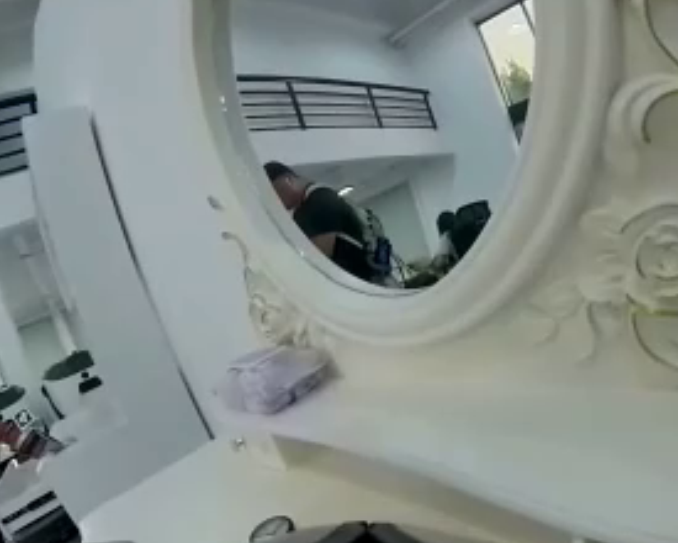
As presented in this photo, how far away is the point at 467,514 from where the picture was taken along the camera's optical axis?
0.267m

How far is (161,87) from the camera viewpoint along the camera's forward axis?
723mm

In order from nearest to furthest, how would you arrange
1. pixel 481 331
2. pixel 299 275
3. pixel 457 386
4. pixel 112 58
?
pixel 481 331 < pixel 457 386 < pixel 299 275 < pixel 112 58

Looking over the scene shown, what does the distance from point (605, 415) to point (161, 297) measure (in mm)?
1234

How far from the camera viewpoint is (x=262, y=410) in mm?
443

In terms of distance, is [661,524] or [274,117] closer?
[661,524]

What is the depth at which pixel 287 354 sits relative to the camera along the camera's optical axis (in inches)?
18.88

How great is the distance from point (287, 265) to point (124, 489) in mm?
1168

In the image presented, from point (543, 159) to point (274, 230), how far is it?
1.238 ft

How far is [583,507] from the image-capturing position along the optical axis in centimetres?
13.9

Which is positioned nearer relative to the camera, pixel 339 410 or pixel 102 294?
pixel 339 410

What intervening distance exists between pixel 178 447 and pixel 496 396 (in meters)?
1.299

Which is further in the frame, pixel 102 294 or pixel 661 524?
pixel 102 294

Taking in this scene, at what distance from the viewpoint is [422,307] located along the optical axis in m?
0.331

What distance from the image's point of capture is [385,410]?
1.142 feet

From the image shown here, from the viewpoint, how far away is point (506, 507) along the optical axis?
17.0cm

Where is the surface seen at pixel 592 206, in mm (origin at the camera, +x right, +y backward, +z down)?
(162, -213, -48)

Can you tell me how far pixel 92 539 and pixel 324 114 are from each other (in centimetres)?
505.3

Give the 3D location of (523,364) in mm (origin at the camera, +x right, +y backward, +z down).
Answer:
(153, -277, 73)

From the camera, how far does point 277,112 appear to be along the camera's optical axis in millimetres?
4590

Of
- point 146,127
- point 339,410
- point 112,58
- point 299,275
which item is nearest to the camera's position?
point 339,410

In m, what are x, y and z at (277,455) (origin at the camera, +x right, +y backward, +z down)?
(-0.087, -0.458, 0.243)

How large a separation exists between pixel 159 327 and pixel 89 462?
52.7 cm
